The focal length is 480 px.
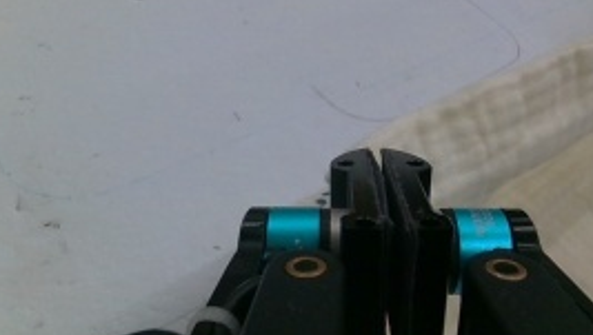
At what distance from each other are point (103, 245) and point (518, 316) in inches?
5.77

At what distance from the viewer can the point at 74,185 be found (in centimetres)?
18.4

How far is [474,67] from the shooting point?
0.869ft

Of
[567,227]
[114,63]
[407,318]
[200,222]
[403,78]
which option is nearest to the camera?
[407,318]

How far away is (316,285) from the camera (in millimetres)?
66

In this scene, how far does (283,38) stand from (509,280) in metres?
0.213

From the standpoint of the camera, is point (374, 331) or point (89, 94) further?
point (89, 94)

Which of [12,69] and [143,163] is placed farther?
[12,69]

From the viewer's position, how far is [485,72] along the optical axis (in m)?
0.263

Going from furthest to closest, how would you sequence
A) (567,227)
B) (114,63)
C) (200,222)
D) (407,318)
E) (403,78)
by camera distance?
(403,78) → (114,63) → (567,227) → (200,222) → (407,318)

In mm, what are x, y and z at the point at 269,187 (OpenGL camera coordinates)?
(-10, -8, -194)

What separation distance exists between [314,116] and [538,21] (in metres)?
0.188

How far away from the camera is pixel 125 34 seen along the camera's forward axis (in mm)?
242

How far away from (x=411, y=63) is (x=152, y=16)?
139mm

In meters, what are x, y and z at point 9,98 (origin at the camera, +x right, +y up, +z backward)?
(-0.118, 0.029, -0.207)

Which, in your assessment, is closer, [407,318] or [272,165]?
[407,318]

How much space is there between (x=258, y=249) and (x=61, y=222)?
0.389 feet

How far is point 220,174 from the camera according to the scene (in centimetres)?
19.6

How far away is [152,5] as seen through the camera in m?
0.261

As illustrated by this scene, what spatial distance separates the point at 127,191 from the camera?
0.608ft

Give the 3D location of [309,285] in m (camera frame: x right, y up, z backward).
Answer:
(0.002, -0.016, -0.066)

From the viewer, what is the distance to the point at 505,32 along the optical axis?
11.54 inches

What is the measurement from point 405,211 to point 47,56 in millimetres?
203
